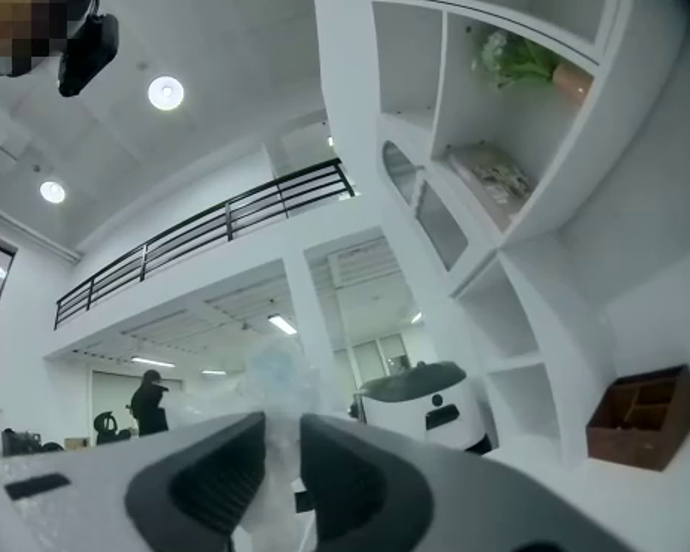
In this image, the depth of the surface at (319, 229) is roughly 2.20 m.
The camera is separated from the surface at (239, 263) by 2.08 m.
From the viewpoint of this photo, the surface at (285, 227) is 2.23 m away.
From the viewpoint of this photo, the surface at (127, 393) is 3.24 m away.
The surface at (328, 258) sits 2.60 m from the camera.
